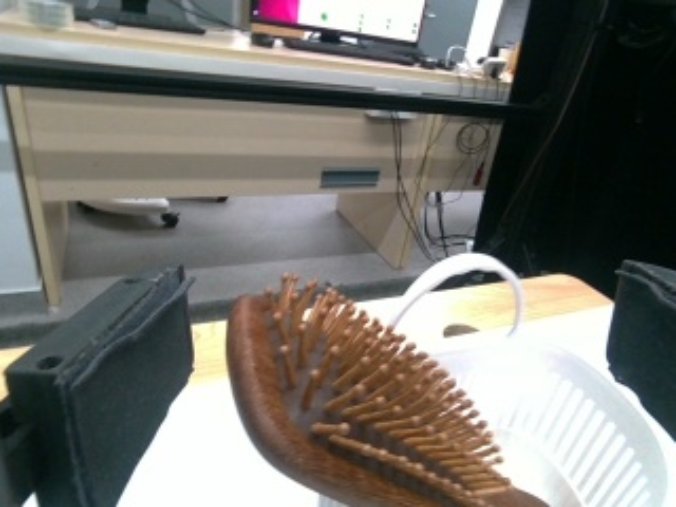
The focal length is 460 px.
What's the depth of the point at (7, 288) in this frame? Measure in m. A rough figure will do.
1.2 meters.
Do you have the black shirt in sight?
No.
Give the pixel coordinates of the hairbrush. Don't guess: give "None" if it isn't shown.
(355, 402)
At which pixel can you see a desk, and how far away, in m? Don't guess: give "None" if it isn't shown.
(218, 136), 1.3 meters
